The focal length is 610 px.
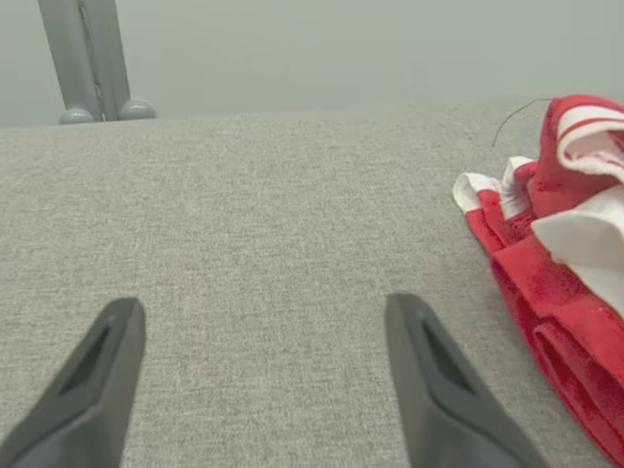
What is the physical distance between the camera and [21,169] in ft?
1.017

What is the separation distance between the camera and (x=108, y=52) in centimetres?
64.2

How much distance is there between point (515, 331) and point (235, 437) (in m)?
0.110

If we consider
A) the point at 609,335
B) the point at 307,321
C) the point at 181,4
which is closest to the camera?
the point at 609,335

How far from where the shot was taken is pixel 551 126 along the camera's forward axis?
8.06 inches

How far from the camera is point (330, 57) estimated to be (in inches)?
27.02

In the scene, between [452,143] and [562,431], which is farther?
[452,143]

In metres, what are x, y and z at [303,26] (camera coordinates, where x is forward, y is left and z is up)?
(0.662, 0.010, 0.220)

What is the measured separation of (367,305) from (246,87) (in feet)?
1.665

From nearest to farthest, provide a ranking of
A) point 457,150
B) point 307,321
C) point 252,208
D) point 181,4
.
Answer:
point 307,321
point 252,208
point 457,150
point 181,4

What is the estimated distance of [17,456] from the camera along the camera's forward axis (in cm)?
7.3

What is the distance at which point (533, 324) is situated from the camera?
21.5 cm

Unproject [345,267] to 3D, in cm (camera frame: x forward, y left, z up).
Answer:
(25.0, -1.3, -1.4)

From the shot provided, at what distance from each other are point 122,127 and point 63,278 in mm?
160

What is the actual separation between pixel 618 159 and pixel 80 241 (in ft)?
0.657

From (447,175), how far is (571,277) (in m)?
0.126

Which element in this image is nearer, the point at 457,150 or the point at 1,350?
the point at 1,350

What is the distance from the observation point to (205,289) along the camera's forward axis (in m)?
0.234

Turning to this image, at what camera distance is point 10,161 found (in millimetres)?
322

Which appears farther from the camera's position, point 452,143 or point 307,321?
point 452,143

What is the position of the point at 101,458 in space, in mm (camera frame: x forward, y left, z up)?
(83, 30, -33)

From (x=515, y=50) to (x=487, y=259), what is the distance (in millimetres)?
529

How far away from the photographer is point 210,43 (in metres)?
0.657
